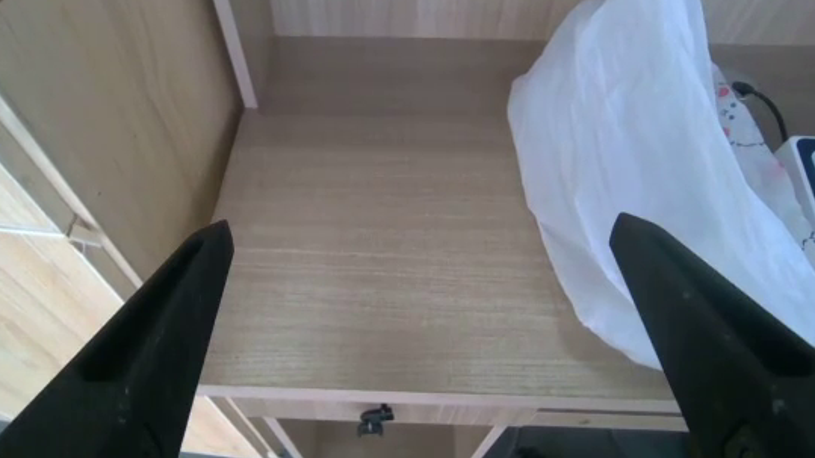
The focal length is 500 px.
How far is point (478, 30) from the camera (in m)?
0.64
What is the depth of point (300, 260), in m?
0.45
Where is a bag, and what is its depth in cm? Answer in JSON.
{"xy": [646, 171], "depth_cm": 35.2}
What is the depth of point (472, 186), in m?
0.51
